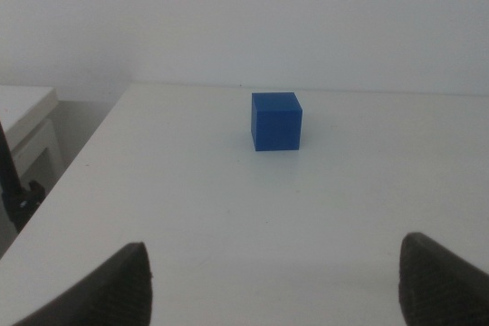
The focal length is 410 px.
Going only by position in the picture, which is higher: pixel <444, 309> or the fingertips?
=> In the picture, the fingertips appear higher than pixel <444, 309>.
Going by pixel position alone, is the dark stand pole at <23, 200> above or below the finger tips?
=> The dark stand pole at <23, 200> appears above the finger tips in the shot.
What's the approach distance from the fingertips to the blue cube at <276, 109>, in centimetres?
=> That'd be 33.6 centimetres.
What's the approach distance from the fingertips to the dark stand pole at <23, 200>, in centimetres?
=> That'd be 32.1 centimetres.
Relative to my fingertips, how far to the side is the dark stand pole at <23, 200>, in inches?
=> About 10.9 inches left.
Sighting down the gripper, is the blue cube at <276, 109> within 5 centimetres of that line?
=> yes
